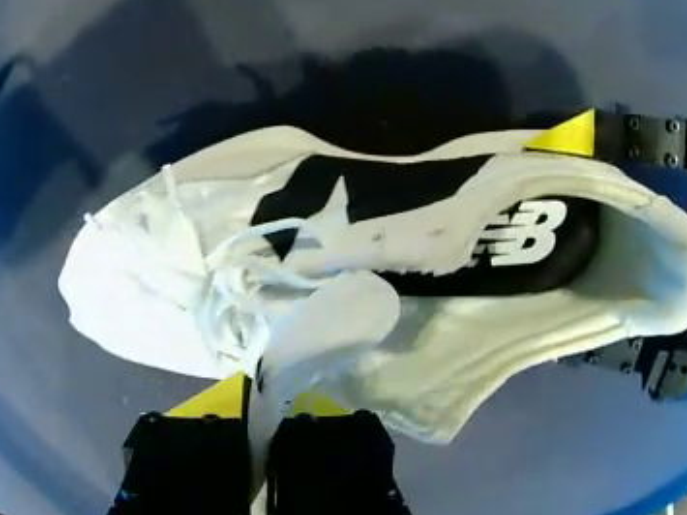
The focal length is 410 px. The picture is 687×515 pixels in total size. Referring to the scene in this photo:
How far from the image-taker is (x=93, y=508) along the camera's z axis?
11.88 inches

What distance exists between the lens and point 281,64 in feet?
0.613

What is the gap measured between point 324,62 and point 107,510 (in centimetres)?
42.9

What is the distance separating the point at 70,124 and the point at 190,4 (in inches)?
3.95

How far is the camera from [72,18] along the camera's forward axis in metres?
0.169

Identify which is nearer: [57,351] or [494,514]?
[57,351]

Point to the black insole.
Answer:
(453,281)

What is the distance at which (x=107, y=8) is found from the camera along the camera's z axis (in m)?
0.170

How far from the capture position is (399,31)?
18.3 cm

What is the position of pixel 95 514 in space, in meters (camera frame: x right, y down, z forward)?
(-0.234, 0.277, 0.305)

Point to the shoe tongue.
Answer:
(326, 326)

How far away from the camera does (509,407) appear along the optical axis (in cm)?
25.7

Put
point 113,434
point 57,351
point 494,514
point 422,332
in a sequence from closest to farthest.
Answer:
point 422,332
point 57,351
point 113,434
point 494,514

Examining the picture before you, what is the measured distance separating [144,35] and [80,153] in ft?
0.260

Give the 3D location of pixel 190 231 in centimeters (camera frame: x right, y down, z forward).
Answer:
(-6.0, -1.0, 15.3)

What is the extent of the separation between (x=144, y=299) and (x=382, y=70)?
15.7 centimetres

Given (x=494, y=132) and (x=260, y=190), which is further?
(x=494, y=132)

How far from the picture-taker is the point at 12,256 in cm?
21.5

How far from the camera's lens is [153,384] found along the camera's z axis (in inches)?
9.67
